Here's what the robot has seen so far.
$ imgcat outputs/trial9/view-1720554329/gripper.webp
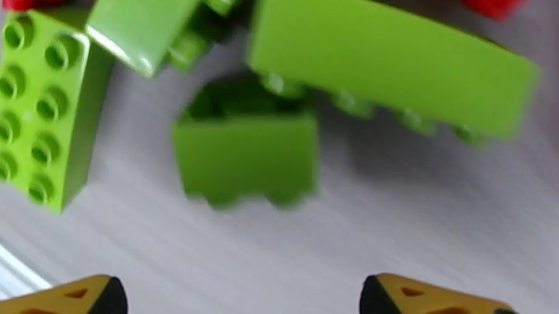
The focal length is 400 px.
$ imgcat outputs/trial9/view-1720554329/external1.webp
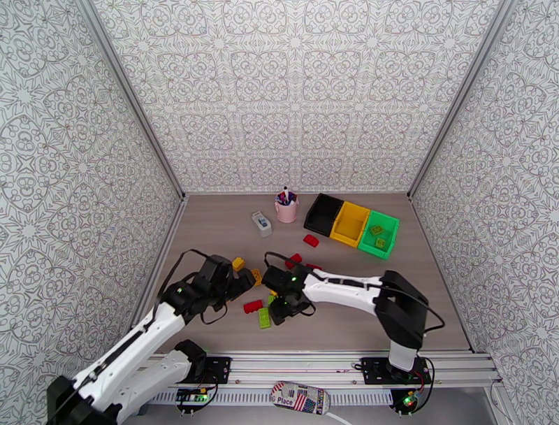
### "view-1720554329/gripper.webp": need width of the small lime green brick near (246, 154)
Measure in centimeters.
approx. 3.1 cm

